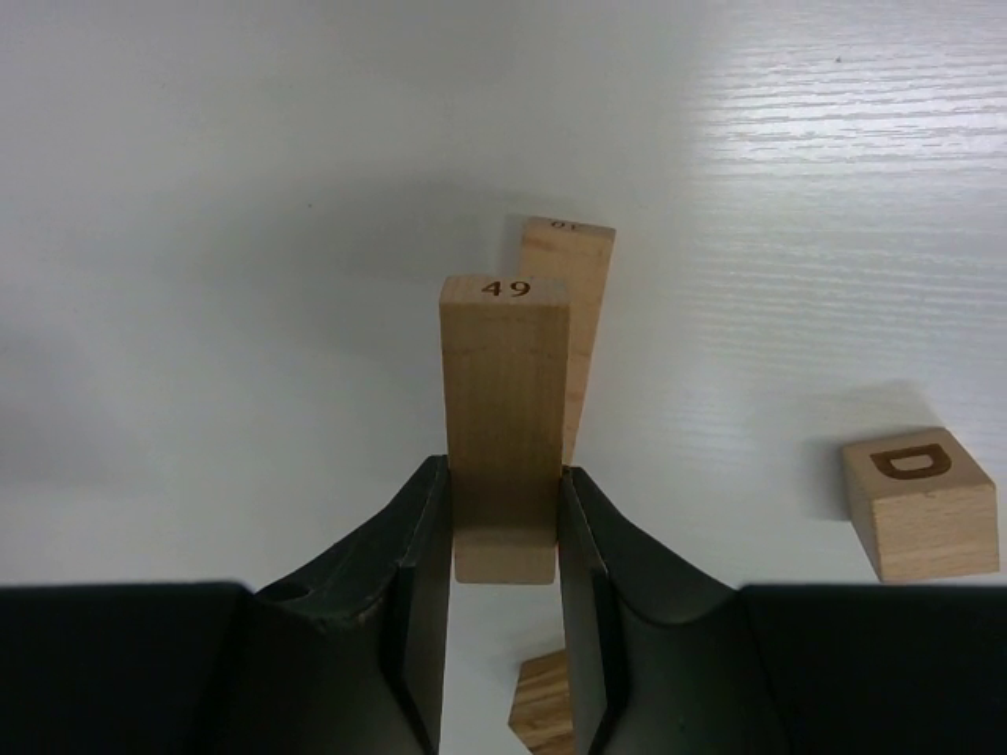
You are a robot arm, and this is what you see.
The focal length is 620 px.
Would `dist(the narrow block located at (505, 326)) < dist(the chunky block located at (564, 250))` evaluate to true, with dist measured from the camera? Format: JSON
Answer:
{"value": "yes"}
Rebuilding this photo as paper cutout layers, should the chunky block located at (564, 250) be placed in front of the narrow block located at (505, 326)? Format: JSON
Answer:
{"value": "no"}
